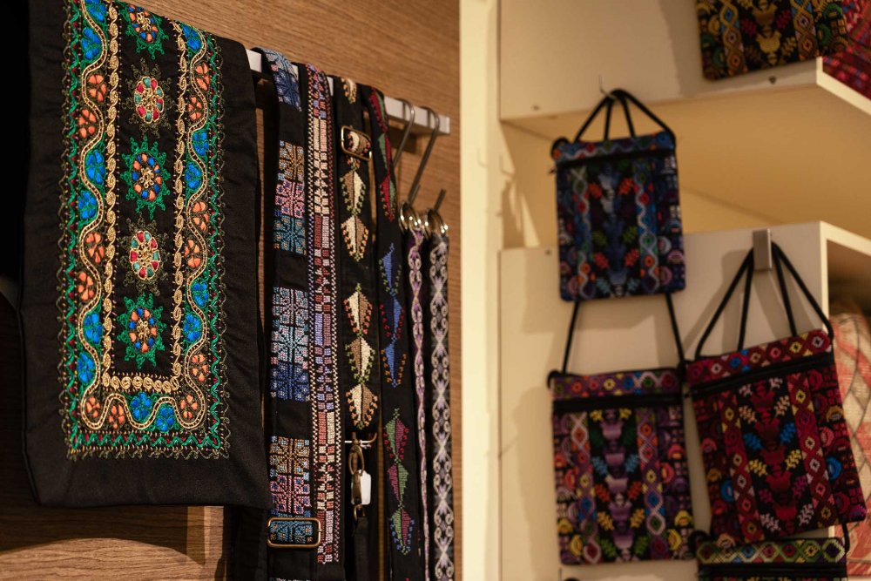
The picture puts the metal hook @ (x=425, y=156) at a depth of 190 cm.
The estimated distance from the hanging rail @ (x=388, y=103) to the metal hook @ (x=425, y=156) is 8 cm.
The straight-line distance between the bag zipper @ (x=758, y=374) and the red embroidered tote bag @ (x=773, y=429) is 7 cm.
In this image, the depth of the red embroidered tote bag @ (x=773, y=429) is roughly 189 cm.
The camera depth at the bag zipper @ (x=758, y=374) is 191 cm.
